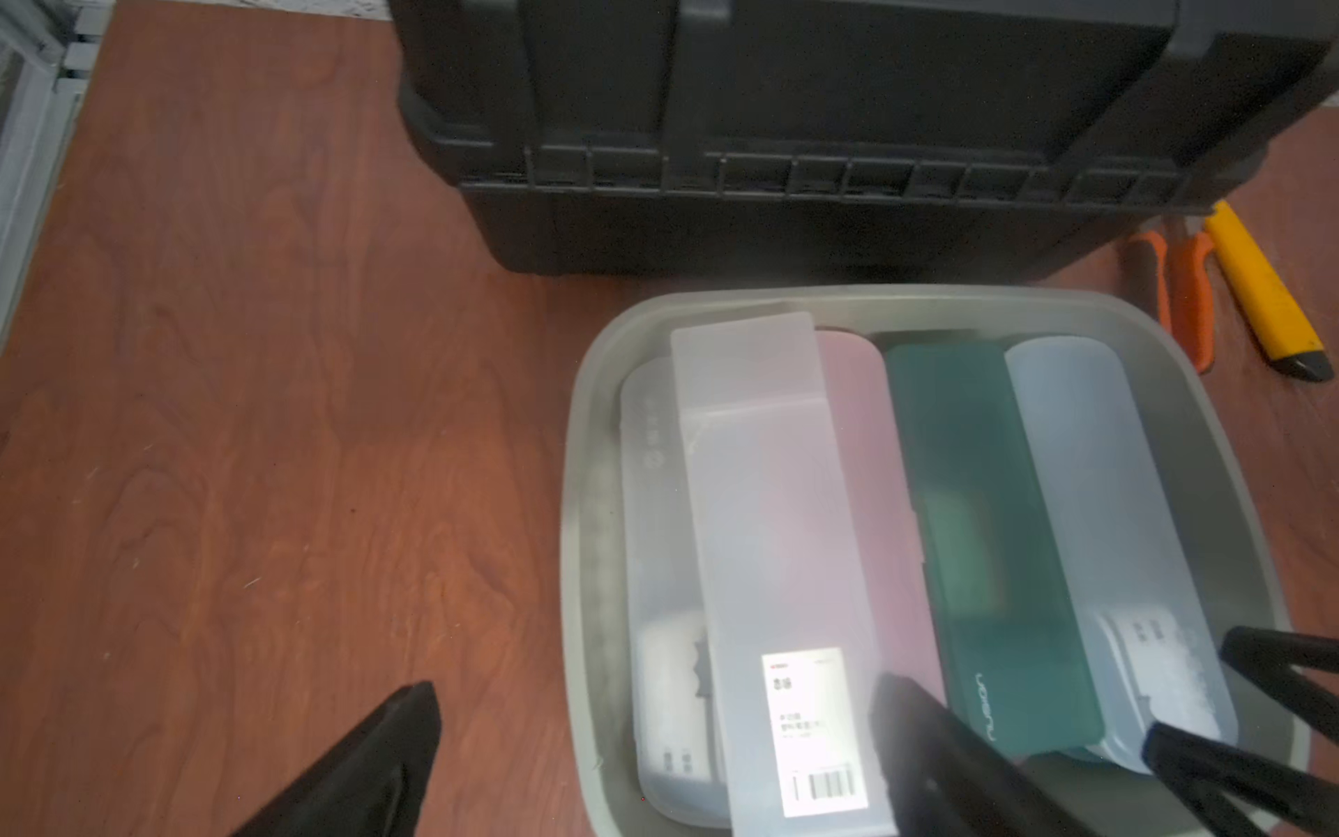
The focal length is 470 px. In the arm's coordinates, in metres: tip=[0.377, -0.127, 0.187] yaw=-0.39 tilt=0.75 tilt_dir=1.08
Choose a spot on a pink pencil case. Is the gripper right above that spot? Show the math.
Pink pencil case: at (853, 361)
Spot straight below the gripper: (632, 622)
Offset right in the image: about 0.124 m
Offset up in the image: about 0.131 m
Image right, in the arm's axes = (cos(yaw), sin(yaw)) = (cos(-0.39), sin(-0.39)) = (0.925, -0.380)
Image up, in the arm's axes = (-sin(yaw), cos(yaw)) = (0.380, 0.925)
Move = offset right * image right + offset up * image up = 0.124 * (0.925, -0.380) + 0.131 * (0.380, 0.925) = (0.164, 0.074) m
Goal = tip + move = (0.377, -0.127) + (0.164, 0.074) = (0.541, -0.053) m
Length of the move = sqrt(0.164^2 + 0.074^2) = 0.180 m
Lined up (within 0.02 m)? 0.180 >= 0.02, so no
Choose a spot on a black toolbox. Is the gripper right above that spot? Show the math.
Black toolbox: at (820, 137)
Spot straight below the gripper: (632, 622)
Offset right in the image: about 0.077 m
Offset up in the image: about 0.195 m
Image right, in the arm's axes = (cos(yaw), sin(yaw)) = (cos(-0.39), sin(-0.39)) = (0.925, -0.380)
Image up, in the arm's axes = (-sin(yaw), cos(yaw)) = (0.380, 0.925)
Move = offset right * image right + offset up * image up = 0.077 * (0.925, -0.380) + 0.195 * (0.380, 0.925) = (0.145, 0.151) m
Goal = tip + move = (0.377, -0.127) + (0.145, 0.151) = (0.522, 0.024) m
Length of the move = sqrt(0.145^2 + 0.151^2) = 0.209 m
Lined up (within 0.02 m)? 0.209 >= 0.02, so no
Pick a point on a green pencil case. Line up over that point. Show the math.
Green pencil case: at (1006, 626)
Spot straight below the gripper: (632, 622)
Offset right in the image: about 0.187 m
Offset up in the image: about -0.002 m
Image right, in the arm's axes = (cos(yaw), sin(yaw)) = (cos(-0.39), sin(-0.39)) = (0.925, -0.380)
Image up, in the arm's axes = (-sin(yaw), cos(yaw)) = (0.380, 0.925)
Move = offset right * image right + offset up * image up = 0.187 * (0.925, -0.380) + (-0.002) * (0.380, 0.925) = (0.172, -0.073) m
Goal = tip + move = (0.377, -0.127) + (0.172, -0.073) = (0.549, -0.200) m
Length of the move = sqrt(0.172^2 + (-0.073)^2) = 0.187 m
Lined up before moving (within 0.02 m)? 0.187 >= 0.02, so no
